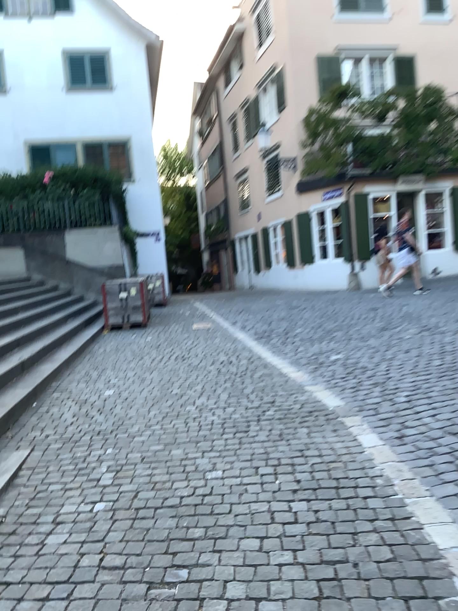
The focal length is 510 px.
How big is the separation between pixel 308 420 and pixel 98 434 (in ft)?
5.15

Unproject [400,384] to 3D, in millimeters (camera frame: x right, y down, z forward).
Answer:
(1491, 737, 4398)

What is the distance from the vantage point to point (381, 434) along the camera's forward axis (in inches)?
135

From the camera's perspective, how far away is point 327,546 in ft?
7.28

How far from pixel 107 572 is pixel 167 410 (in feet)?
6.96

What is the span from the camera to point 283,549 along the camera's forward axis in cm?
222

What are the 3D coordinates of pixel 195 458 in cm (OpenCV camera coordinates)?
(-21, 101, 324)

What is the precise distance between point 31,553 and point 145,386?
2670 millimetres

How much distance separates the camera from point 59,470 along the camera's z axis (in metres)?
3.20

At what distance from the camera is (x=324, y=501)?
8.52 feet

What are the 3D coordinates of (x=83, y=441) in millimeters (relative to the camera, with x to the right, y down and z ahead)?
(-1039, 1026, 3666)

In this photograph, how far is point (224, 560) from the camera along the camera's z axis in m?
2.17

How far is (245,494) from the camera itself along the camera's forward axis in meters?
2.72

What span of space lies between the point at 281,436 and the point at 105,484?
1.23 m

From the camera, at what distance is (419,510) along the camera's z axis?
2445 millimetres

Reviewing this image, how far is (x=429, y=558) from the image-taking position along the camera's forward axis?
2.07m
